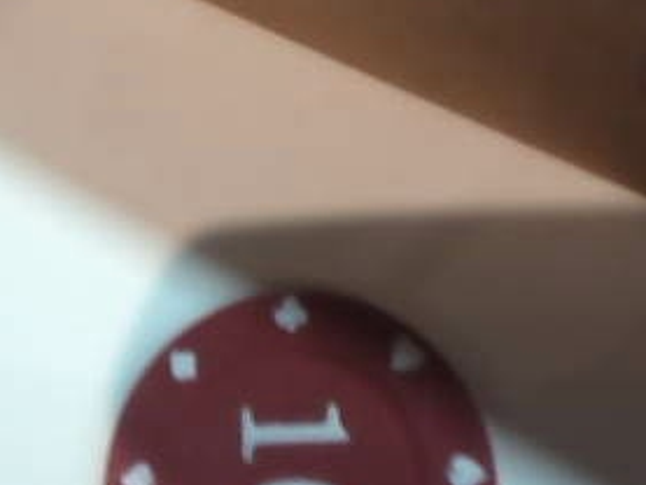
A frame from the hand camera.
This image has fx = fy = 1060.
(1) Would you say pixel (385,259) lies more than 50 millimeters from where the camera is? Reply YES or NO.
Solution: YES
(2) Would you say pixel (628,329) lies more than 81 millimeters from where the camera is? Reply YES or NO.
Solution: YES
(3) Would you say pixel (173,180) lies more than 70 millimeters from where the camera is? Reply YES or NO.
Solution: YES
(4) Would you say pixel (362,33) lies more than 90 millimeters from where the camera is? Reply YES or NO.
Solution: YES
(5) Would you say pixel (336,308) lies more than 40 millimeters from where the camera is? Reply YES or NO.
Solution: YES
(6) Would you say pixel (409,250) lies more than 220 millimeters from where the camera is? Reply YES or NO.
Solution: NO
